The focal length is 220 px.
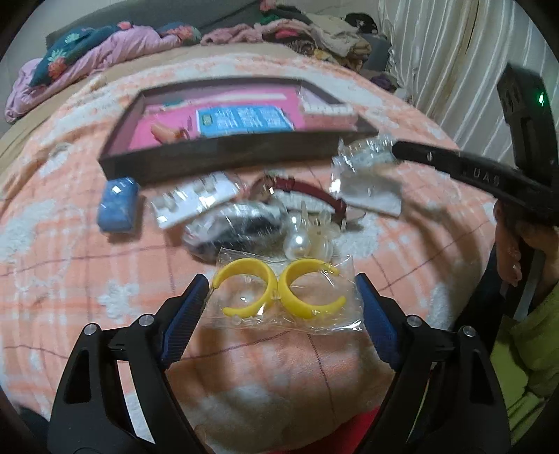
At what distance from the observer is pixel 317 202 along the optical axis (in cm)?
16.6

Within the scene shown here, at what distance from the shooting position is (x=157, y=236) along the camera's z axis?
146mm

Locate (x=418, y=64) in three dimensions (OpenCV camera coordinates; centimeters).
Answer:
(113.4, -128.0, 110.2)

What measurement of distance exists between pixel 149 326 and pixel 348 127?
0.289 metres

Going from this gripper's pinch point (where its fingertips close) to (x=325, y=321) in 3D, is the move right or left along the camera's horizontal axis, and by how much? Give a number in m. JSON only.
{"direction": "right", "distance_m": 0.021}

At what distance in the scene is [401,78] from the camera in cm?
132.6

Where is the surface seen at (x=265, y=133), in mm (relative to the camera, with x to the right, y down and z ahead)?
(-12, -79, 181)

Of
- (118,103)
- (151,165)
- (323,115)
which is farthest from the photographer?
(118,103)

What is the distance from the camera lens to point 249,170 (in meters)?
0.203

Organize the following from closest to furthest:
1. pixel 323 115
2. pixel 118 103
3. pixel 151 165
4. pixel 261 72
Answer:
1. pixel 151 165
2. pixel 323 115
3. pixel 118 103
4. pixel 261 72

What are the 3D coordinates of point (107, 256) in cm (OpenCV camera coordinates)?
(-13.4, 2.7, 12.7)

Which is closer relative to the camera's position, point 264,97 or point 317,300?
point 317,300

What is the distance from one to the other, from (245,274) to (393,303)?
0.260 ft

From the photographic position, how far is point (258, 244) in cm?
14.5

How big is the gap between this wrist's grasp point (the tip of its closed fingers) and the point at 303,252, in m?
0.026

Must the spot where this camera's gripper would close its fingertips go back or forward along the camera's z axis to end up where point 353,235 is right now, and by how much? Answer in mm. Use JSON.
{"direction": "forward", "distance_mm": 50}

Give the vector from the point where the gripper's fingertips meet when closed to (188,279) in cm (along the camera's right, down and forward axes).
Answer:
(-6.1, 0.5, 0.4)

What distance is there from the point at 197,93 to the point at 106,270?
0.321 m

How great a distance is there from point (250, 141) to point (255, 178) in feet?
0.118

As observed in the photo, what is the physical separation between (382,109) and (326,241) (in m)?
0.433

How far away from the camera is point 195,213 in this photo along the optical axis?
0.144 metres

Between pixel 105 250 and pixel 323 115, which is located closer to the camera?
pixel 105 250

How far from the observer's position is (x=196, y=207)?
5.79 inches

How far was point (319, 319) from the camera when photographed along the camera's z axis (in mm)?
88

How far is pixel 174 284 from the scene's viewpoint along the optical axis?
130 millimetres

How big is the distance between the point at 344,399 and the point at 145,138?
331 millimetres
